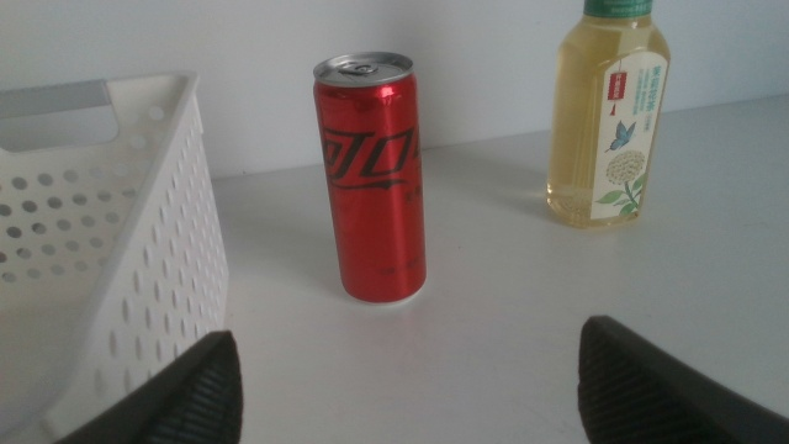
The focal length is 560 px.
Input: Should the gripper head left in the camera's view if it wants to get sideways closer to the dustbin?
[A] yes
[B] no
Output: A
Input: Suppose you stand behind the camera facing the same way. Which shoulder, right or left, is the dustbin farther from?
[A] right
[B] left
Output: A
